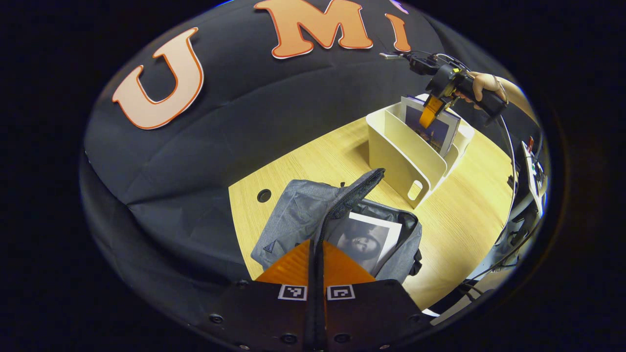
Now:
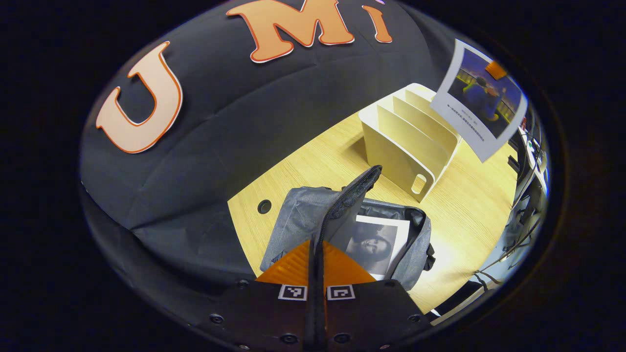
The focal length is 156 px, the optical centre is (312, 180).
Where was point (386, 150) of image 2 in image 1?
[388, 155]
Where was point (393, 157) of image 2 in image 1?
[394, 162]
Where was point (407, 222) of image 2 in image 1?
[399, 225]
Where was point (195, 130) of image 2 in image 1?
[209, 114]
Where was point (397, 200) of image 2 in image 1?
[393, 203]
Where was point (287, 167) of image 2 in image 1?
[291, 161]
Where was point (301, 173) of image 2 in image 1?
[303, 168]
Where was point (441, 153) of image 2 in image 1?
[441, 164]
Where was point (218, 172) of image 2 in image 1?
[224, 158]
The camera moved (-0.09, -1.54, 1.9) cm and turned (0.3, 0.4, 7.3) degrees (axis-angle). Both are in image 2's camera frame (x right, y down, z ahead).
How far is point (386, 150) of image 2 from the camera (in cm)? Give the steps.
Same point in image 1: (388, 155)
Lens distortion: too large to triangulate
Estimated depth ≈ 34.6 cm
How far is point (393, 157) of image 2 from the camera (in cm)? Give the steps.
Same point in image 1: (394, 162)
Lens distortion: too large to triangulate
Estimated depth ≈ 33.9 cm
